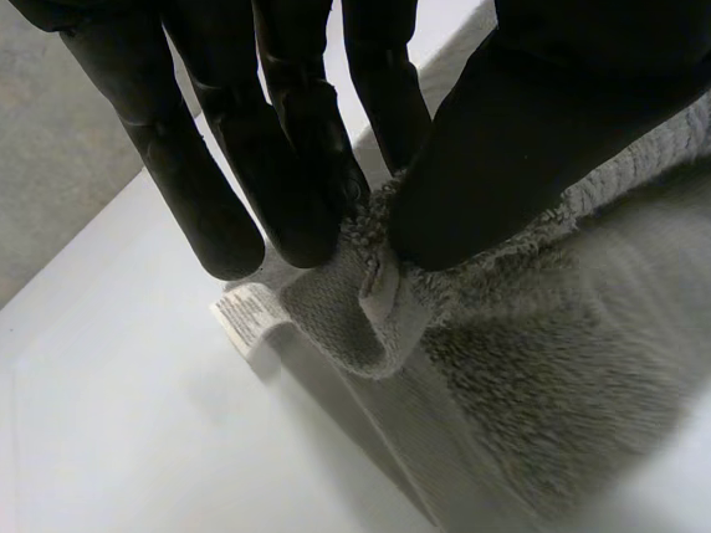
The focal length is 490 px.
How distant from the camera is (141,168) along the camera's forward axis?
60.5 centimetres

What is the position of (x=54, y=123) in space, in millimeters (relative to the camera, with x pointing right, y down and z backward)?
(-334, -158, -541)

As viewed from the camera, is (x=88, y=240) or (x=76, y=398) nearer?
(x=76, y=398)

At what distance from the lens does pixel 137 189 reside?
581mm

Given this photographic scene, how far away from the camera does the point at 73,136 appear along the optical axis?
0.556 m

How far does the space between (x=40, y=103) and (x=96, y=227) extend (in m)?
0.143

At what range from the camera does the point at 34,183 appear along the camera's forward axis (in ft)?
1.806

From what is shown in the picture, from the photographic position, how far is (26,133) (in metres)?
0.532

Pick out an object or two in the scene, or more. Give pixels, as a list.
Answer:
- small white care tag [246, 319]

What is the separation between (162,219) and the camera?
52.0cm

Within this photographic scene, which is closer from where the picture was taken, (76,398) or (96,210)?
(76,398)

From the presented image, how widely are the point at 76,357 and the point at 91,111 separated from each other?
285mm

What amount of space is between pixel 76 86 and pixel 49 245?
18.6cm

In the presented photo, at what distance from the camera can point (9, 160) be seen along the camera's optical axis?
53.2cm

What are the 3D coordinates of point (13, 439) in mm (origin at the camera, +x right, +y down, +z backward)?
(-296, 150, -420)

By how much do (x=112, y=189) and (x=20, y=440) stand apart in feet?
0.992

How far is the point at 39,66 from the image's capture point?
0.517 m
